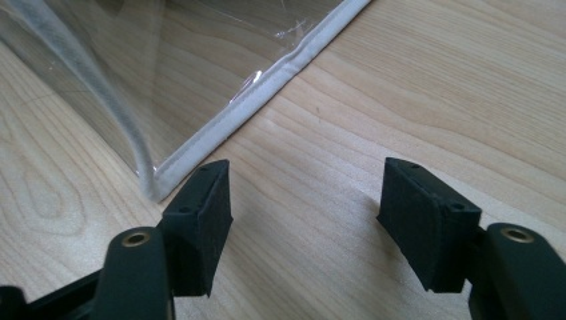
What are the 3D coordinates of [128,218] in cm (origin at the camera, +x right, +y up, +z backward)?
(-6.0, -2.3, -11.4)

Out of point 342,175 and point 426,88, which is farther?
point 426,88

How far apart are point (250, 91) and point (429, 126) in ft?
0.279

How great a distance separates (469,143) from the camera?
4.87 inches

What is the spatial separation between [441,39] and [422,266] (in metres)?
0.138

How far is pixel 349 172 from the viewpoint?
119 millimetres

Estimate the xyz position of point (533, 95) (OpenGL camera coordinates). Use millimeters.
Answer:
(118, 30, -136)

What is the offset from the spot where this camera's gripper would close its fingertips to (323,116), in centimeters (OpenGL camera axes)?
(1.0, 2.7, -2.3)

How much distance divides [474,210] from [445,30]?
0.462ft

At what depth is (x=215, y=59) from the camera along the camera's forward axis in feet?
0.524

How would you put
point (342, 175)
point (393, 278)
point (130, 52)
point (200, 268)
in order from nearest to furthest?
point (200, 268)
point (393, 278)
point (342, 175)
point (130, 52)

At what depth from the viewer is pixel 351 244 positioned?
4.10 inches

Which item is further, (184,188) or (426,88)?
(426,88)

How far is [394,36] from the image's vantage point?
0.162 meters

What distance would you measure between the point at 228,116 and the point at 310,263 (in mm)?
76

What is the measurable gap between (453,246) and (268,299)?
0.060 metres

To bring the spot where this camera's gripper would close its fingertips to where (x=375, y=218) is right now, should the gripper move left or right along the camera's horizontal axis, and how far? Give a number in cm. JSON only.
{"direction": "right", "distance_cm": 2.6}

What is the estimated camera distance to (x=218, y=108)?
0.464 feet

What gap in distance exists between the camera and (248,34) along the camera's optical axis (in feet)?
0.555

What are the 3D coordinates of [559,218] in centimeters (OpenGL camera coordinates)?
(10.1, -2.1, -10.5)

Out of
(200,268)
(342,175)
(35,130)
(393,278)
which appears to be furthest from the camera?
(35,130)

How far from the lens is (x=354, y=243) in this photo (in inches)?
4.11

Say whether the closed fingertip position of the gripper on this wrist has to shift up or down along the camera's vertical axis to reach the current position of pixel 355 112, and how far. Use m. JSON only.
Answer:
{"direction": "up", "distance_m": 0.029}

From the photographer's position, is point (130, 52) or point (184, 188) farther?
point (130, 52)

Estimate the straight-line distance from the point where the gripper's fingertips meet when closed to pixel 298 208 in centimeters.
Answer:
1.3

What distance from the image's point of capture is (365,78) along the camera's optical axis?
14.7 centimetres

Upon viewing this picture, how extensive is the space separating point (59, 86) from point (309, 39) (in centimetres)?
13.7
